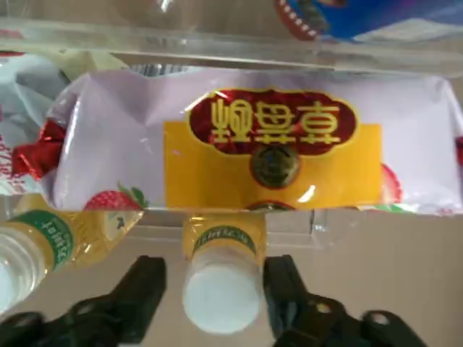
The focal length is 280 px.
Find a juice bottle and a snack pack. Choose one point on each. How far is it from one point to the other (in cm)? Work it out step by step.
Juice bottle: pixel (221, 278), depth ≈ 12.0 cm
Snack pack: pixel (252, 155), depth ≈ 10.3 cm
Difference across the image ≈ 5.3 cm
Depth difference = 12.0 - 10.3 = 1.7 cm
Straight-line distance = √(difference across the image² + depth difference²) = √(5.3² + 1.7²) = 5.6 cm
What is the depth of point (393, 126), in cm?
10.5
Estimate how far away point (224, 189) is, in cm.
10.4
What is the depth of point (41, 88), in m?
0.111
